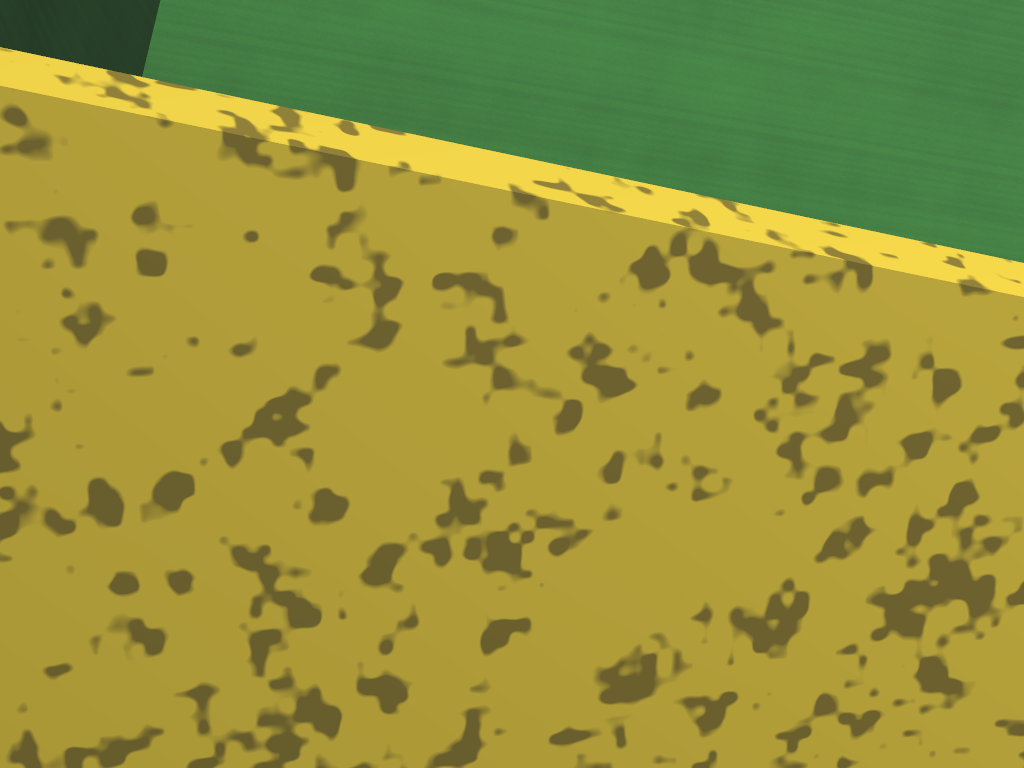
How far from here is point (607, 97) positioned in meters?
0.81

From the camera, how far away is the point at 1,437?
46.0 centimetres

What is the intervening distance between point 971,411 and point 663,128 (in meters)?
0.34

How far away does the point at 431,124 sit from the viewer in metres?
0.80

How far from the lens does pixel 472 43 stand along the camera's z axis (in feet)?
2.59

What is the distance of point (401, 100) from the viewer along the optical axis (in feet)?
2.60

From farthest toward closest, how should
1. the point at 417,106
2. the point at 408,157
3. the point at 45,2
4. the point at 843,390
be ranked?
the point at 45,2
the point at 417,106
the point at 843,390
the point at 408,157

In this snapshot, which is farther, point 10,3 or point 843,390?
point 10,3

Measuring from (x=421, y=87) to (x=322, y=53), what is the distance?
35 millimetres

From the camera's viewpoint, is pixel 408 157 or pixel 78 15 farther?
pixel 78 15

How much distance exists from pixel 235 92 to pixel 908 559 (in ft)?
1.10

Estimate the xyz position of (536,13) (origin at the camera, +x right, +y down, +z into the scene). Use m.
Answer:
(0.008, -0.117, 0.792)

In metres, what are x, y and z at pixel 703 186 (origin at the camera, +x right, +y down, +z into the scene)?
(0.064, -0.066, 0.842)

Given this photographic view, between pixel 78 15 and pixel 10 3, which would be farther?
pixel 10 3

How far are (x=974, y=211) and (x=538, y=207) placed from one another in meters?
0.45

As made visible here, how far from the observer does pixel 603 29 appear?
80.3cm

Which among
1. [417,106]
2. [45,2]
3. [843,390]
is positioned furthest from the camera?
[45,2]

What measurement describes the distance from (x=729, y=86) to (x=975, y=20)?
0.293 ft

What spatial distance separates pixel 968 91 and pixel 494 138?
0.17 meters

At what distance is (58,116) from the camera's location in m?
0.43

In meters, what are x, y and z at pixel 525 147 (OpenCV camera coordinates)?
(0.004, -0.076, 0.814)

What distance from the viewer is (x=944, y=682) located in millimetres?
525

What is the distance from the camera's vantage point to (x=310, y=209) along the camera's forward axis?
45.1cm
